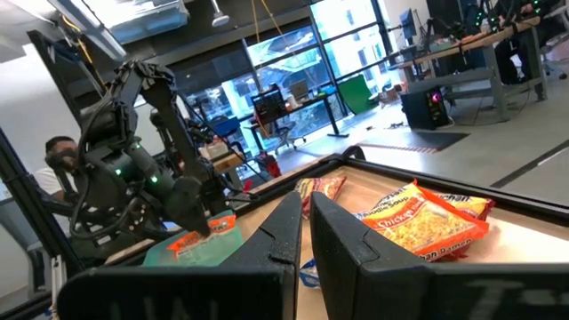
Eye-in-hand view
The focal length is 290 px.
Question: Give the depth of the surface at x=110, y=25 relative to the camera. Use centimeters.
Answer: 341.3 cm.

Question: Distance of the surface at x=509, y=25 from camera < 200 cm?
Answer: No.

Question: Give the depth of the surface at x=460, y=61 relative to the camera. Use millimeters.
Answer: 2993 mm.

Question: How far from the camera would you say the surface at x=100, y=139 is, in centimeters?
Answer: 42.3 cm.

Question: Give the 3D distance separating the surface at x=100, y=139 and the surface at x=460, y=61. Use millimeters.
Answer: 3477 mm.

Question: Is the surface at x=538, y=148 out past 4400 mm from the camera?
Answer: No.

